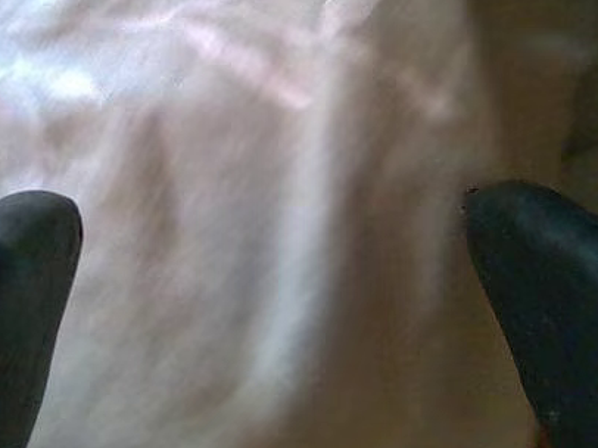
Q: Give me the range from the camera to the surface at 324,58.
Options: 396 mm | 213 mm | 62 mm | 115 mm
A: 115 mm
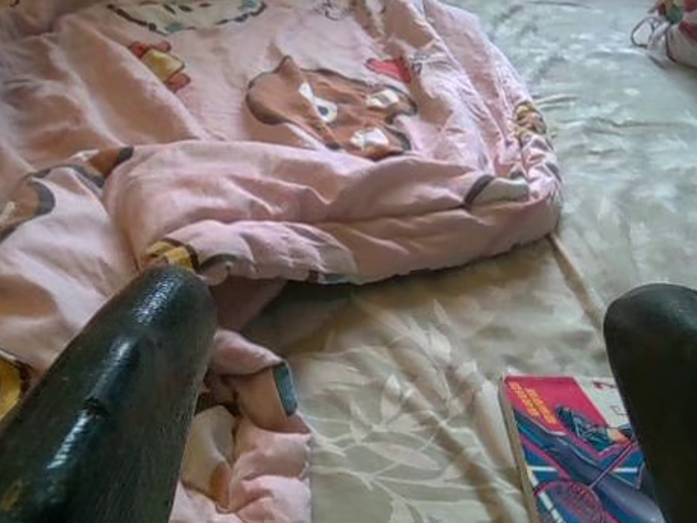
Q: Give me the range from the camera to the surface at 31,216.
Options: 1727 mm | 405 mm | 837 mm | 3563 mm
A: 405 mm
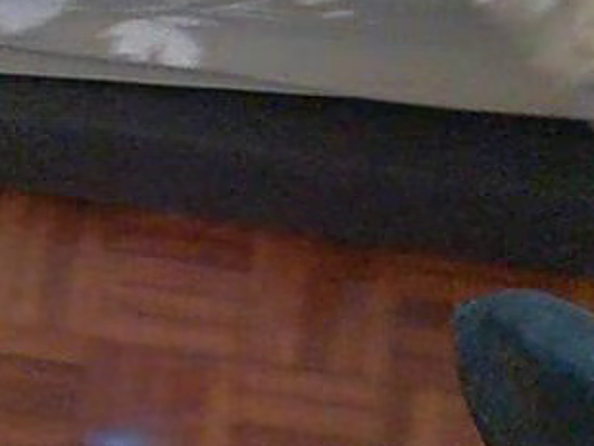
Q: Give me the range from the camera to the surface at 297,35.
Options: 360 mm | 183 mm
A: 360 mm
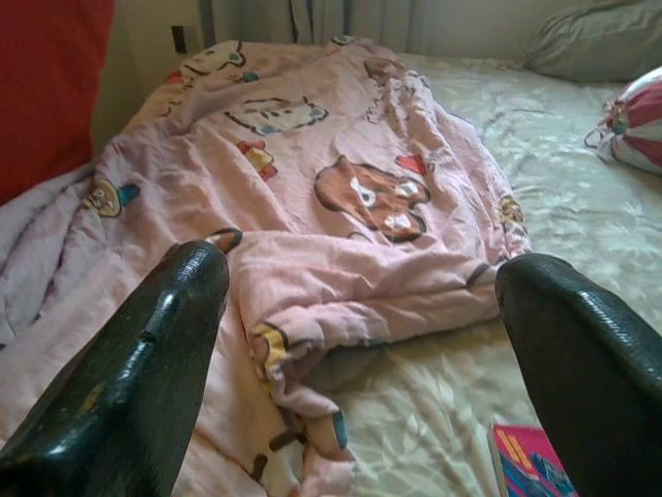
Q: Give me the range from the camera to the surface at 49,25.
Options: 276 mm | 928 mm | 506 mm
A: 506 mm
